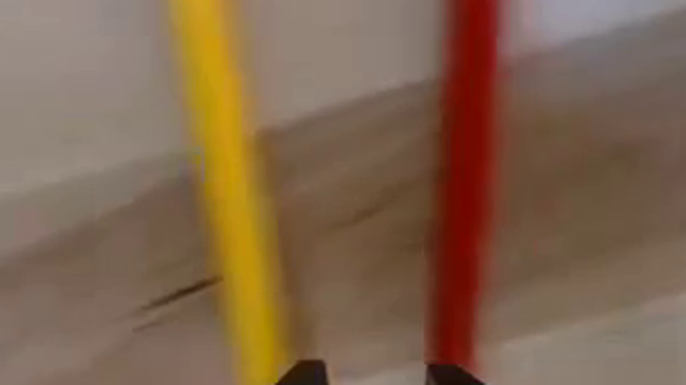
What depth would a depth sensor at the camera report for the spot at 379,228?
[A] 10.9 centimeters [B] 18.8 centimeters
[A]
camera to the spot at 452,185 distance pls
[A] 6.7 centimeters [B] 4.2 centimeters [C] 10.8 centimeters
[C]
How far away does the spot at 85,219 sit from the point where this was shot?
[A] 14.7 centimeters [B] 10.5 centimeters
[B]
how far away is the spot at 621,167 from the camera in this shot
[A] 5.8 centimeters [B] 11.0 centimeters
[B]
